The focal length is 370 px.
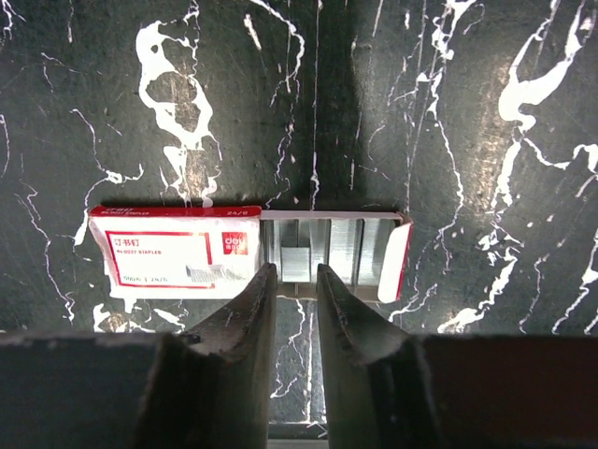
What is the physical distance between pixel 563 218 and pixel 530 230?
0.014 metres

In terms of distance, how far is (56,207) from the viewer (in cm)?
15.2

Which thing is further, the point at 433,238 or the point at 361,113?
the point at 433,238

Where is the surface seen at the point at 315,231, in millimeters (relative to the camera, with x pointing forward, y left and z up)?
(150, -5, -1)

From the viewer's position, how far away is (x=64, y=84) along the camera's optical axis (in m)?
0.131

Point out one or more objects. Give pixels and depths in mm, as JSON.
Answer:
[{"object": "slid-open red-and-white cardboard staple box", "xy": [172, 253], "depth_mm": 149}]

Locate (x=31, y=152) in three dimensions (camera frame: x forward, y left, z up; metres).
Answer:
(0.142, 0.107, 0.030)

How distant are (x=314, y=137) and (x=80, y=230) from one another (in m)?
0.108

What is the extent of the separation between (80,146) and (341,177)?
0.103 meters

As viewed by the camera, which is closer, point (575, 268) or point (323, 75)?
point (323, 75)

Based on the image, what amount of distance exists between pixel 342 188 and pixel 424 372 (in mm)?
112

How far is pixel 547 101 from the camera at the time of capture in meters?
0.132

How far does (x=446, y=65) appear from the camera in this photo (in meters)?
0.127

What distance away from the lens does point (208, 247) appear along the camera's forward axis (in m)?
0.147

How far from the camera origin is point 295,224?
149 mm

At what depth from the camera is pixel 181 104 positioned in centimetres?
13.4

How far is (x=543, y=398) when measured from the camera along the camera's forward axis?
0.031 metres

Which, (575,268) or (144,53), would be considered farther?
(575,268)
